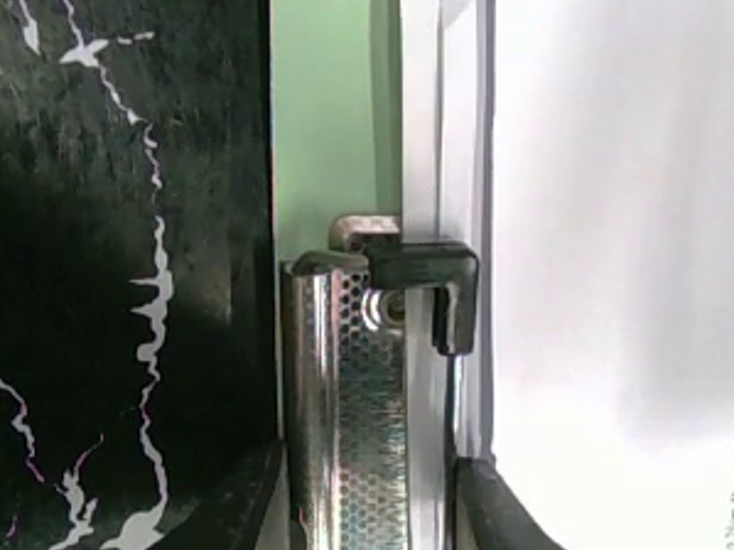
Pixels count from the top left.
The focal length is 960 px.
What's the depth of the metal clip @ (x=347, y=470) in this frame? (in mm) No need to be exact.
=> 143mm
Report the depth value at the folder @ (x=327, y=52). (in mm) No need to be exact.
=> 133mm
The spot at (x=261, y=516) is how far from the camera? (in mm) No need to be exact.
=> 113mm
The spot at (x=131, y=381) and the spot at (x=418, y=543): which is further from the camera?
=> the spot at (x=418, y=543)
What's the z-distance of the spot at (x=565, y=266) from the camera? (in mm) No need to be exact.
=> 151mm
What depth does the camera see the spot at (x=116, y=514) at? (in mm) No need to be exact.
=> 136mm
How far back from the lens is the spot at (x=641, y=1)? (in mm) No need to be exact.
=> 142mm
Give me the direct distance from the metal clip @ (x=347, y=470) to the folder @ (x=327, y=52). (in mm) No need to be exact.
=> 61mm
